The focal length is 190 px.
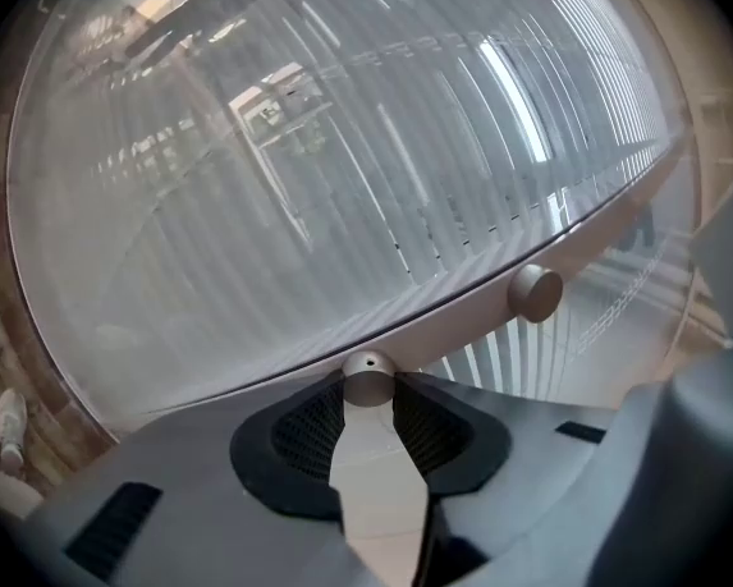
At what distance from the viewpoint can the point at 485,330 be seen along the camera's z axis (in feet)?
0.35

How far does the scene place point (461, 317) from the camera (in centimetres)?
10.5

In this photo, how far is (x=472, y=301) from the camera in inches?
4.08

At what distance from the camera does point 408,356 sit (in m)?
0.11

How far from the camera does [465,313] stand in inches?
4.12

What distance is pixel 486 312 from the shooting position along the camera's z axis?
0.343 feet

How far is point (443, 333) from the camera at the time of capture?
10.7 cm

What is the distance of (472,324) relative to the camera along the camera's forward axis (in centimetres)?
10.6
